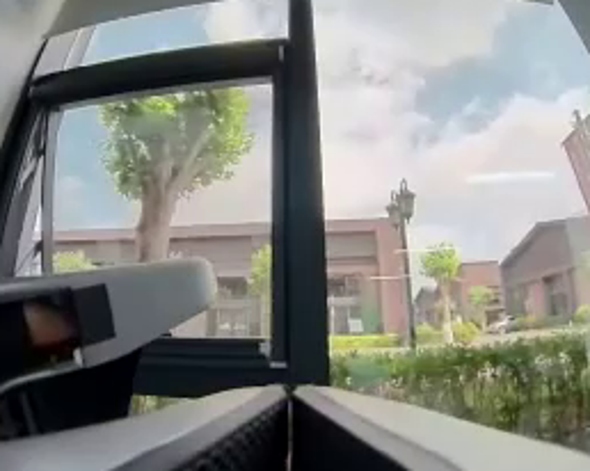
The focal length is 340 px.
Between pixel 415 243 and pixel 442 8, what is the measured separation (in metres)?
0.73

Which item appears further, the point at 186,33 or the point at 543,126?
the point at 186,33

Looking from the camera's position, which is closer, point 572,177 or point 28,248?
point 572,177

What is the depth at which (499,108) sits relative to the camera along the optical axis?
0.77m

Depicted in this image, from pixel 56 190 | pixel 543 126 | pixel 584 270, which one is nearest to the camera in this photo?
pixel 584 270

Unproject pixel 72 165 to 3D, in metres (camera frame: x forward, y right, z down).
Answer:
(0.941, -0.688, -0.211)

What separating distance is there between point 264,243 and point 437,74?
2.038 ft

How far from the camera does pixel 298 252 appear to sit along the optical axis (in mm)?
711

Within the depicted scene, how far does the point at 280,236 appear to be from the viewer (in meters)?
0.74

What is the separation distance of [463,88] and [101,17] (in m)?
1.15

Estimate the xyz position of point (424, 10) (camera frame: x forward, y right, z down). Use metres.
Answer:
(0.869, 0.384, -0.660)

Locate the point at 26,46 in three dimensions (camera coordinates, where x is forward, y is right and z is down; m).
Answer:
(0.909, -0.926, -0.644)

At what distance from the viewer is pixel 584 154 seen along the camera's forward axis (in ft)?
2.34

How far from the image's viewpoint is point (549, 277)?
66.0cm

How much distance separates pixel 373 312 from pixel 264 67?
27.84 inches

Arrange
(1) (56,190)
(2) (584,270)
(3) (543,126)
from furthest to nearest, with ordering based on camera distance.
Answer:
(1) (56,190) > (3) (543,126) > (2) (584,270)

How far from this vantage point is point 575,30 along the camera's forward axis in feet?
2.66

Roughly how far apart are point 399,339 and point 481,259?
246 millimetres

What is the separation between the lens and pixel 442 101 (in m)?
0.79

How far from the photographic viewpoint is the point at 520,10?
2.778ft

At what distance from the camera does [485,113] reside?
0.77 metres

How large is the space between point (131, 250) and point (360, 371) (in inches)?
24.60

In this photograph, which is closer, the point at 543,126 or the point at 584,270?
the point at 584,270
